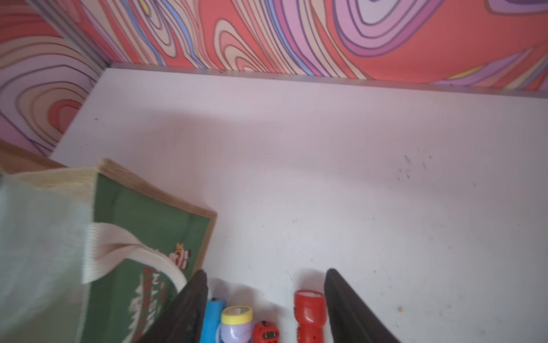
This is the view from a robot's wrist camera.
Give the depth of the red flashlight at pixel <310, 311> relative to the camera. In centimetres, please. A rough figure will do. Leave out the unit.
26
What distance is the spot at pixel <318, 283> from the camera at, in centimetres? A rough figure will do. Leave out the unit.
30
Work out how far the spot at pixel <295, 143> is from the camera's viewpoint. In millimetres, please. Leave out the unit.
408
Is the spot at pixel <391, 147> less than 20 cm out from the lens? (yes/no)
no
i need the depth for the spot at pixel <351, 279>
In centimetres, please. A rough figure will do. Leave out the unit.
30
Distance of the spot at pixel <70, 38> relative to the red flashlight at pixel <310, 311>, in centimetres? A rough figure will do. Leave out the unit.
85
